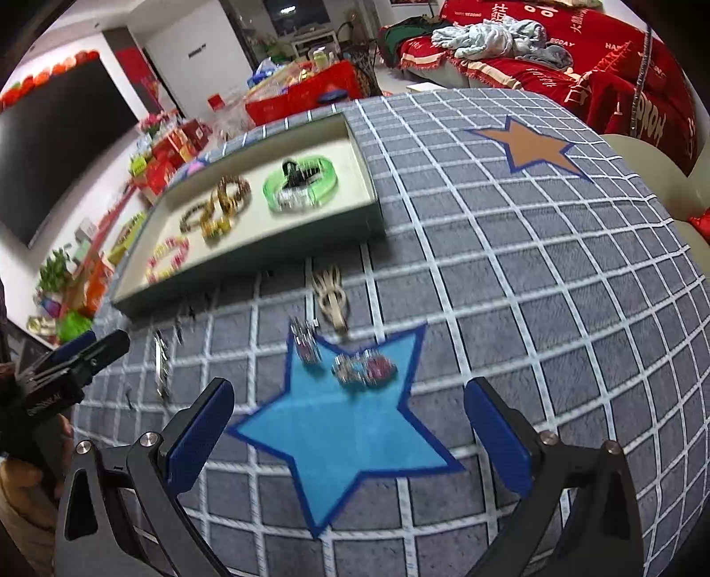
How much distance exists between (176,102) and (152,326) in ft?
16.659

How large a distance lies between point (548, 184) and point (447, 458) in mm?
245

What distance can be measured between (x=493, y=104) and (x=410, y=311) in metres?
0.383

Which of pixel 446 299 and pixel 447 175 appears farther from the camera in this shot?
pixel 447 175

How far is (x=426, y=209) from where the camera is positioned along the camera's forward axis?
20.2 cm

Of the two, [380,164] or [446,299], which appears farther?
[380,164]

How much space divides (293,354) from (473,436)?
0.382 ft

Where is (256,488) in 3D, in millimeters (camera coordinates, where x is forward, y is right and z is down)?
(128, -54, 109)

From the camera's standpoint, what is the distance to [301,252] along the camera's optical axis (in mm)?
199

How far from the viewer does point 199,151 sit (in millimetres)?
2197

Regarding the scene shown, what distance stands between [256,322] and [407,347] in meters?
0.106

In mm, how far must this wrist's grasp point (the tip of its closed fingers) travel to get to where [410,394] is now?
36

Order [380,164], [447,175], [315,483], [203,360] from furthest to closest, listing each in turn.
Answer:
1. [380,164]
2. [447,175]
3. [203,360]
4. [315,483]

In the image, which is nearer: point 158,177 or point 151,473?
point 151,473

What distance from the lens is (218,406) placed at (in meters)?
0.092

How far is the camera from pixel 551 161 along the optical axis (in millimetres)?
202

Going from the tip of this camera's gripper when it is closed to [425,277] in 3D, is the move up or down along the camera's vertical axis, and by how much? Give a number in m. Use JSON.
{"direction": "up", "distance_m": 0.053}

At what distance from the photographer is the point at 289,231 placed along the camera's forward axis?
17.9 centimetres

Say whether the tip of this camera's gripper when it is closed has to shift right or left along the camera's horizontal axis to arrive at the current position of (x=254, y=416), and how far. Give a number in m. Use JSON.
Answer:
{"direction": "left", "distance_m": 0.059}

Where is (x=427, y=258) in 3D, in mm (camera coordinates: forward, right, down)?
(178, 54, -30)

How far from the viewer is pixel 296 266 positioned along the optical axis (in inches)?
8.03

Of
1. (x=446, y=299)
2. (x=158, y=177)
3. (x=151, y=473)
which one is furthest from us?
(x=158, y=177)

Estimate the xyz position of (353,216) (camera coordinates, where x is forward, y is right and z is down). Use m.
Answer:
(0.176, 0.004, -0.058)

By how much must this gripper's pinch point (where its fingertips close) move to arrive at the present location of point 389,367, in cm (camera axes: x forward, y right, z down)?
(1.5, 2.1, -0.2)

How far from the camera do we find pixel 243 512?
0.393 feet

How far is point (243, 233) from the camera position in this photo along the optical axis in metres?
0.241

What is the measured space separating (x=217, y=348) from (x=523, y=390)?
0.667ft
